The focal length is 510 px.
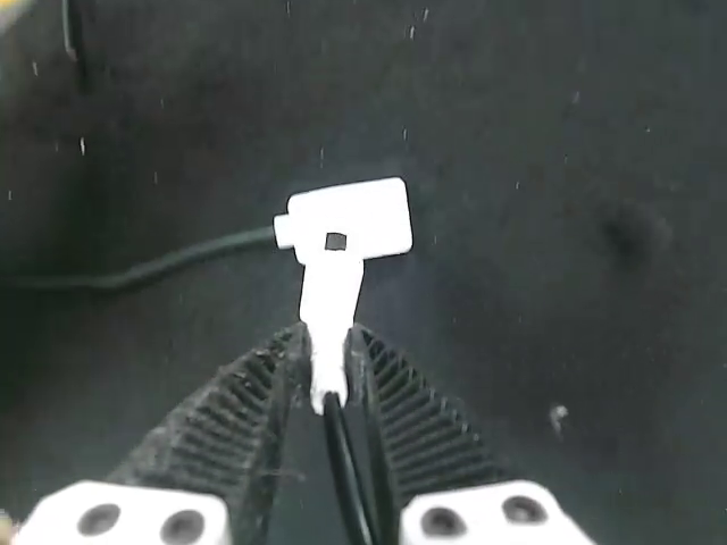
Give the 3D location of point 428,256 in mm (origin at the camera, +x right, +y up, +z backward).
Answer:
(33, 4, -235)

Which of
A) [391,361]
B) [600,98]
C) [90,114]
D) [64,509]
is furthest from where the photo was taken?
[600,98]

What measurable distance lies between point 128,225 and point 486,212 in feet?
0.516

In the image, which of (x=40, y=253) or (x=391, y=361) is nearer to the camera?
(x=391, y=361)

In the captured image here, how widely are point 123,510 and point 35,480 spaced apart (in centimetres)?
19.5

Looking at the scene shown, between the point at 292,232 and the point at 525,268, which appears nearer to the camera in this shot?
the point at 292,232

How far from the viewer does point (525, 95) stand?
0.766 ft

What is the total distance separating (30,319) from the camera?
0.219 m

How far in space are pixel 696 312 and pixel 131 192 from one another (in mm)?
268

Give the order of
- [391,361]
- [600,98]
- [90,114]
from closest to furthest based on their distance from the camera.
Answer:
1. [391,361]
2. [90,114]
3. [600,98]

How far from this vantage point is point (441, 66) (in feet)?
0.750

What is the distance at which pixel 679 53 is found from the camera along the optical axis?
0.240m

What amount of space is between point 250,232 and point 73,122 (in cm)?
8.4

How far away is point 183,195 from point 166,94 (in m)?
0.042

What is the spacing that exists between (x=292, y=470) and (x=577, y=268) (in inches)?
6.40

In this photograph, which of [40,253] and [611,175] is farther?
[611,175]

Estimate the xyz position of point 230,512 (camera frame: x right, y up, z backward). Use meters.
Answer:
(-0.019, -0.036, -0.076)

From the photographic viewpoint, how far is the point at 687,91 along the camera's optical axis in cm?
24.1

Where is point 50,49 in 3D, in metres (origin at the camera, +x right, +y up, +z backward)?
(-0.125, 0.088, -0.210)

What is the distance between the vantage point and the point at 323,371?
0.129m

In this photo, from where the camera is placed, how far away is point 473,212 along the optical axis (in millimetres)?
236

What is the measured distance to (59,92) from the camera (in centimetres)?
21.2

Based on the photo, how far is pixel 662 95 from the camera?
24.0 cm
